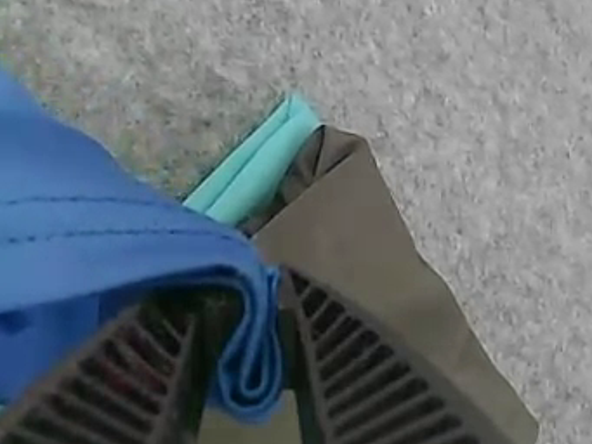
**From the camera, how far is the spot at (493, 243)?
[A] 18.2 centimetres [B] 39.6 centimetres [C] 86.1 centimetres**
B

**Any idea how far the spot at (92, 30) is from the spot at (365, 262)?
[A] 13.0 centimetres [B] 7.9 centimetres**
A

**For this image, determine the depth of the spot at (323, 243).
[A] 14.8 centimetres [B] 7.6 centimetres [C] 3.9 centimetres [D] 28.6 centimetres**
D

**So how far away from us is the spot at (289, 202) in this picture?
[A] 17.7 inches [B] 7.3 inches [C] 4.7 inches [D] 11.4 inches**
D

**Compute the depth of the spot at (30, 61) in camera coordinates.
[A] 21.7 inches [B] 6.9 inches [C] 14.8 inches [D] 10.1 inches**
D

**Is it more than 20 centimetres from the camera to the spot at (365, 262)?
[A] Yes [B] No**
A

